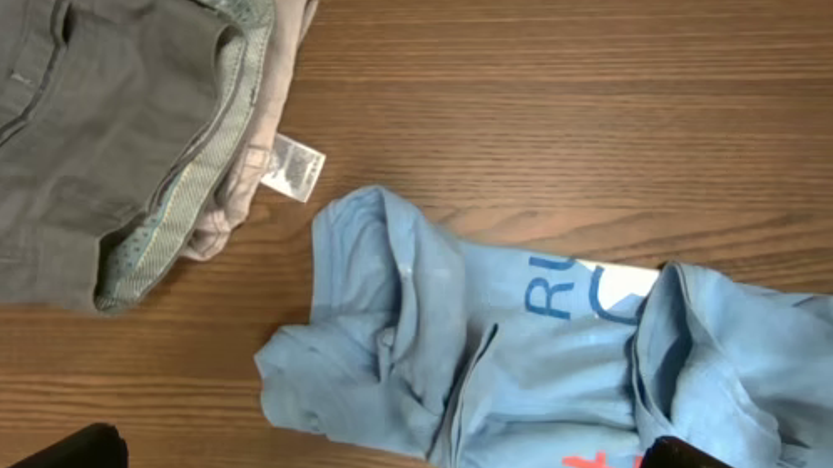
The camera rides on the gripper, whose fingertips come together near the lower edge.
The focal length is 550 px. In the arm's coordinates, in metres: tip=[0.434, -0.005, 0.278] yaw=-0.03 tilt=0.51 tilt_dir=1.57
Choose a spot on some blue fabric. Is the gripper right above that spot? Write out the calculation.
Blue fabric: pixel (464, 363)
Going straight down, the gripper lands at: (391, 338)
Gap right in the image ≈ 0.043 m
Gap up in the image ≈ -0.014 m
Image right, in the arm's axes = (cos(yaw), sin(yaw)) = (cos(-0.03), sin(-0.03)) = (1.000, -0.030)
Image up, in the arm's axes = (-sin(yaw), cos(yaw)) = (0.030, 1.000)
Move = gap right × image right + gap up × image up = 0.043 × (1.000, -0.030) + (-0.014) × (0.030, 1.000) = (0.043, -0.015) m
New position = tip + move = (0.434, -0.005) + (0.043, -0.015) = (0.477, -0.020) m
Distance to move = √(0.043² + (-0.015)²) = 0.046 m
Lined up (within 0.02 m)? 0.046 ≥ 0.02, so no
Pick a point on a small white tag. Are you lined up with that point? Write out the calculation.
Small white tag: pixel (296, 162)
Going straight down, the gripper lands at: (391, 338)
Gap right in the image ≈ -0.068 m
Gap up in the image ≈ 0.117 m
Image right, in the arm's axes = (cos(yaw), sin(yaw)) = (cos(-0.03), sin(-0.03)) = (1.000, -0.030)
Image up, in the arm's axes = (-sin(yaw), cos(yaw)) = (0.030, 1.000)
Move = gap right × image right + gap up × image up = -0.068 × (1.000, -0.030) + 0.117 × (0.030, 1.000) = (-0.064, 0.119) m
New position = tip + move = (0.434, -0.005) + (-0.064, 0.119) = (0.370, 0.114) m
Distance to move = √((-0.064)² + 0.119²) = 0.135 m
Lined up (within 0.02 m)? 0.135 ≥ 0.02, so no
